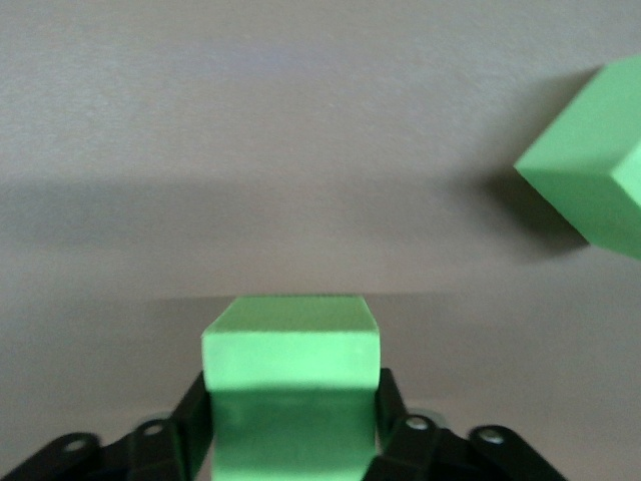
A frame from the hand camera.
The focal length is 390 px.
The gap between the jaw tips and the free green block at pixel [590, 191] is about 13.6 centimetres.
